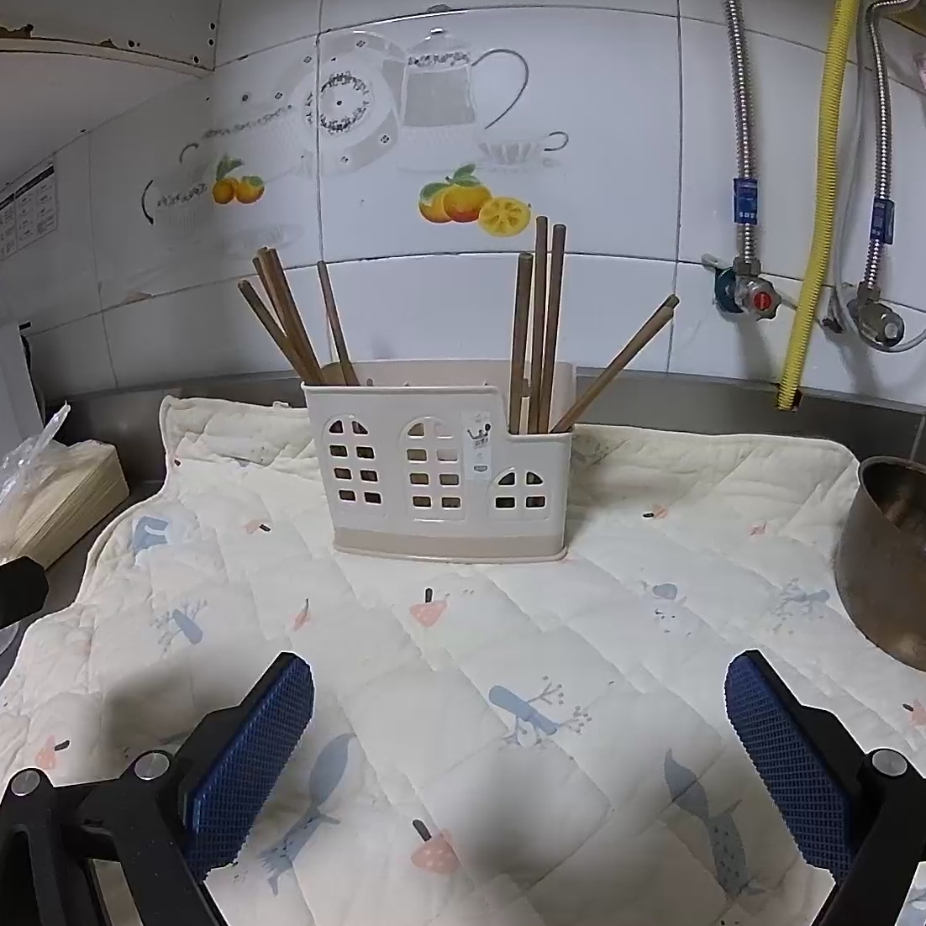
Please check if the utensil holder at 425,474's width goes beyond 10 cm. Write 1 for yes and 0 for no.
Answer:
1
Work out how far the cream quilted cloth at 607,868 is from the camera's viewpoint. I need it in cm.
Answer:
19.7 cm
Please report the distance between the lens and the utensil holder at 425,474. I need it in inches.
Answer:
14.5 in
